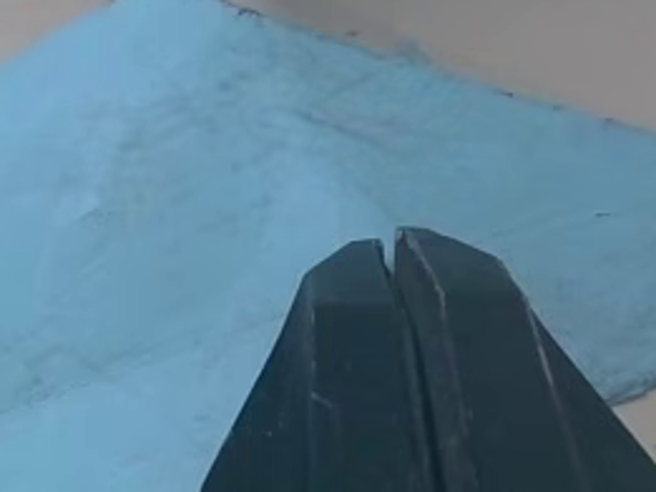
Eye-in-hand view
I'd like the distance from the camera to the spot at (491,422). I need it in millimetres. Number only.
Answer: 67
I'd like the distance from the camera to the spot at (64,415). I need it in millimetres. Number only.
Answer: 113
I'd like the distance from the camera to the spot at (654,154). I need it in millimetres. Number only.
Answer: 115
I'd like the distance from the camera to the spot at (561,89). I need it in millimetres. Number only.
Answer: 124
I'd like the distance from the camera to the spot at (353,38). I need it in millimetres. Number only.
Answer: 140
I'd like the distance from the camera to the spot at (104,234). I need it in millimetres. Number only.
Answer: 121
